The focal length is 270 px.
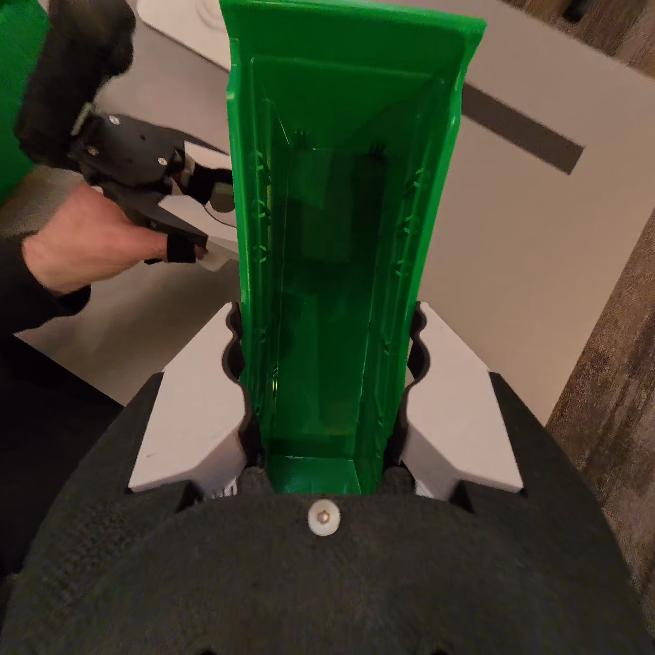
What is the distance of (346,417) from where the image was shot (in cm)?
22.4

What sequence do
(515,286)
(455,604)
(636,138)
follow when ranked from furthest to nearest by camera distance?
1. (636,138)
2. (515,286)
3. (455,604)

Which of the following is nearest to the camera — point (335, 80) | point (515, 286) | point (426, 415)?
point (426, 415)

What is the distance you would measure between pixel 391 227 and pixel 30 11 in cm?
46.4

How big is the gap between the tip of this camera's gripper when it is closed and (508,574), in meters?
0.125

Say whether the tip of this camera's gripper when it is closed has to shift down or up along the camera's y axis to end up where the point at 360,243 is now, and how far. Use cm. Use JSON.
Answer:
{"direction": "up", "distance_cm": 4.8}

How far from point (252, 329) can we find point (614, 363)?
141.4 centimetres

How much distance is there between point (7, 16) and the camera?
282 mm

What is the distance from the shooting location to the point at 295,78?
14.1 centimetres

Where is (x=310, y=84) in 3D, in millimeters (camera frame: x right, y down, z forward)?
(-9, -128, 145)

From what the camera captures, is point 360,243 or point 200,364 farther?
point 360,243

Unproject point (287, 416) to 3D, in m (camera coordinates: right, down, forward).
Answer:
(-0.033, 0.072, 0.224)

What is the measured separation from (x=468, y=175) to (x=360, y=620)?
18.02 inches

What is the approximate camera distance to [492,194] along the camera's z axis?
37.2 cm

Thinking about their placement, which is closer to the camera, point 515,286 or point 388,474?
point 388,474

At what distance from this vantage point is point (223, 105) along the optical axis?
15.10 inches

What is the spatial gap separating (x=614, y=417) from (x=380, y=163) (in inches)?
53.45

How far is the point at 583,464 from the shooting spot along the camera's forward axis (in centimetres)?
98.1

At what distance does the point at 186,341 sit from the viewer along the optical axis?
0.347m

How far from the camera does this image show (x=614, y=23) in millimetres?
1172

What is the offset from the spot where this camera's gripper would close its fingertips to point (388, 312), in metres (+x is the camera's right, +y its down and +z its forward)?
(0.036, 0.006, 0.015)

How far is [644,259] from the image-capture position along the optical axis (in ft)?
3.474

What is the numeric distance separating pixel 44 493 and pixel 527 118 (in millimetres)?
794

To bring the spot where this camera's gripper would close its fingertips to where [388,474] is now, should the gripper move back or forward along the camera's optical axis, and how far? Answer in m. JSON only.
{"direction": "back", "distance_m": 0.092}

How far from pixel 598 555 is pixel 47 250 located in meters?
0.340

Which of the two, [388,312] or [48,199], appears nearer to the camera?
[388,312]

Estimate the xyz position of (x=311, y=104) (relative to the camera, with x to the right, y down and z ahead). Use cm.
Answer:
(-0.9, -12.8, 15.8)
